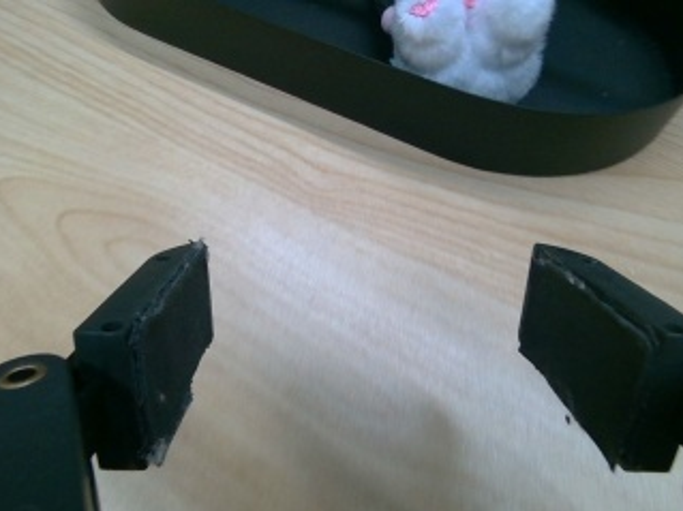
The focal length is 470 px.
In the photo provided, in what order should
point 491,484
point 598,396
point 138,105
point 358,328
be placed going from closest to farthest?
point 598,396
point 491,484
point 358,328
point 138,105

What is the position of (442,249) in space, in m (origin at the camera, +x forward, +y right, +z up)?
(0.154, 0.033, 0.002)

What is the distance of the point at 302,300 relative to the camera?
141 mm

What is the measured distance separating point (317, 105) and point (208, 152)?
4.8 cm

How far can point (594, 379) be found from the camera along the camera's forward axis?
0.078 meters

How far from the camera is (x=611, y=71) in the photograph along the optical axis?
0.682 ft

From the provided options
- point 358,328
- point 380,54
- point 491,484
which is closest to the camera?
point 491,484

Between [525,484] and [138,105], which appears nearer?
[525,484]

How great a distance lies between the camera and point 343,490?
11.4 cm

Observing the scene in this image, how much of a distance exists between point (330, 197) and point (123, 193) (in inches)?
2.85

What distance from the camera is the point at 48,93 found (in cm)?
18.6

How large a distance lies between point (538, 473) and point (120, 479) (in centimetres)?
10.3

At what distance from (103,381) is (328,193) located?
0.111 m

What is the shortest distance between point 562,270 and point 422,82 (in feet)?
0.310

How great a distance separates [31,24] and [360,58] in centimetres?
16.3

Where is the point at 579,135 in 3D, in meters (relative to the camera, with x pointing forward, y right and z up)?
(0.156, 0.079, 0.040)

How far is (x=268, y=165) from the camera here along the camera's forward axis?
0.170 meters

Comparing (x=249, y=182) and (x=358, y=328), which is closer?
(x=358, y=328)

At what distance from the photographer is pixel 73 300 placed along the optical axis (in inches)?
5.40

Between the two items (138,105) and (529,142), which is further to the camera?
(138,105)

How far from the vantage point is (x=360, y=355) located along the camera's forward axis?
133mm

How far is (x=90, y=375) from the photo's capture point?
65 mm

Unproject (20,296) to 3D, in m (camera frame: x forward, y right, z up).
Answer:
(0.137, -0.097, -0.012)
